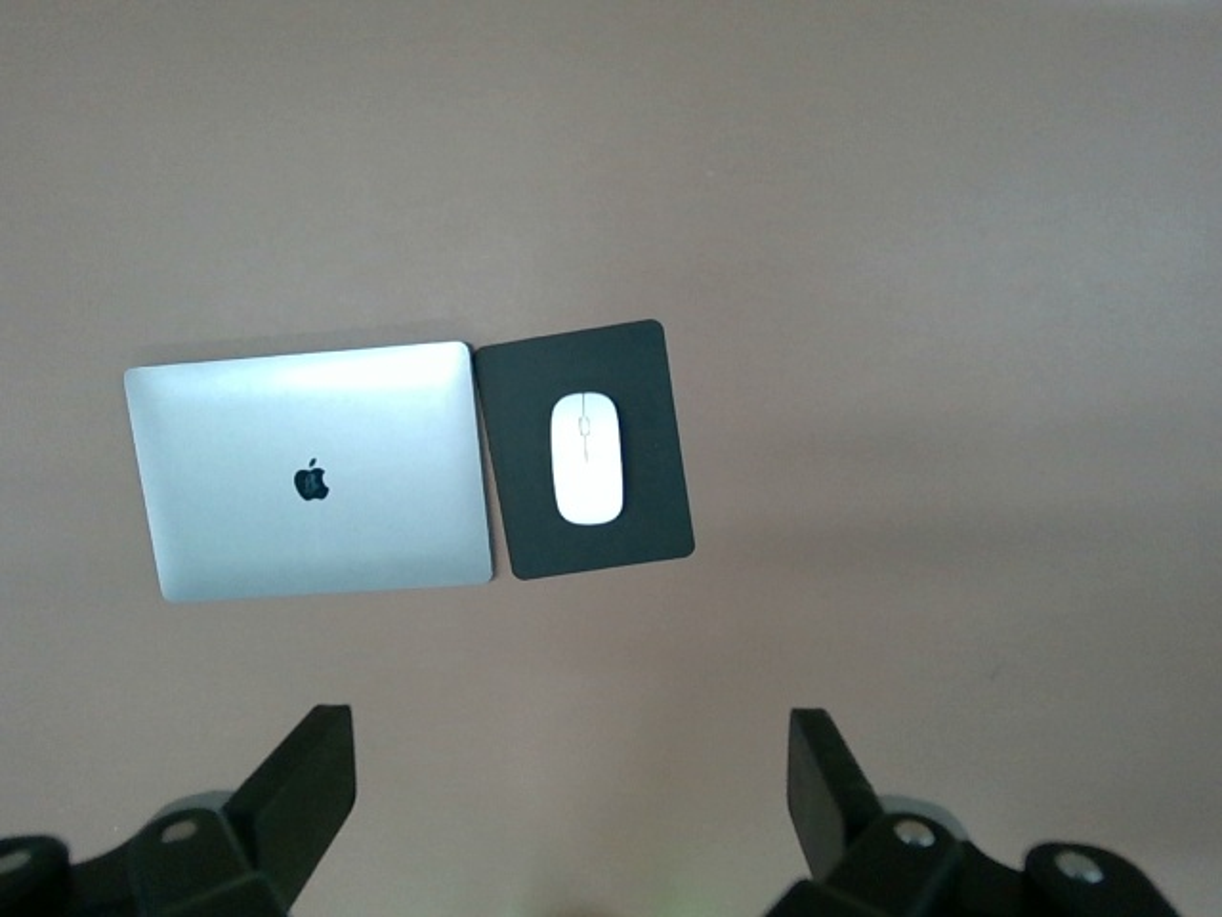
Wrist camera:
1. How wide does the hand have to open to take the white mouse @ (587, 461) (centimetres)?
My estimate is 5.8 centimetres.
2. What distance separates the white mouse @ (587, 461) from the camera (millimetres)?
625 millimetres.
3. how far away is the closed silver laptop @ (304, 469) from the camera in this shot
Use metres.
0.645 metres or so.
